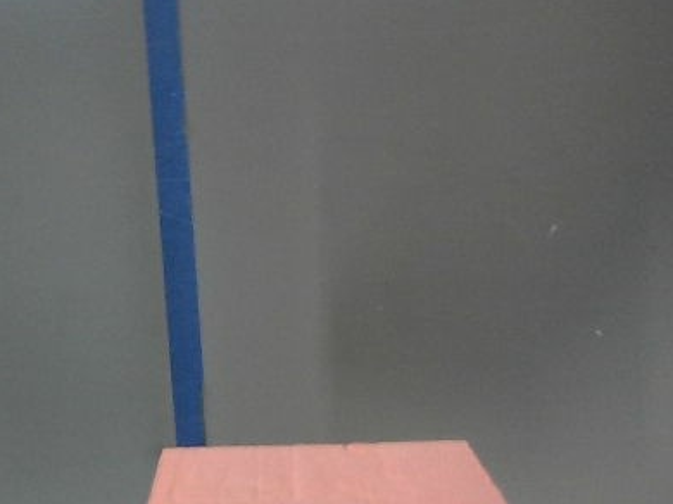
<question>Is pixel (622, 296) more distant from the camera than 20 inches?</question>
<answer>nope</answer>
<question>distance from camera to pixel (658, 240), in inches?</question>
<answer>9.3 inches</answer>
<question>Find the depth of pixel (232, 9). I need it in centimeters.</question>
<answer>22.9 centimeters</answer>
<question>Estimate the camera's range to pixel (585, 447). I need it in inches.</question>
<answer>9.5 inches</answer>
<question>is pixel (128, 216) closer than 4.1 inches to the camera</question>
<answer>nope</answer>
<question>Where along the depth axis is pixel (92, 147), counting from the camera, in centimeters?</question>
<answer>23.1 centimeters</answer>
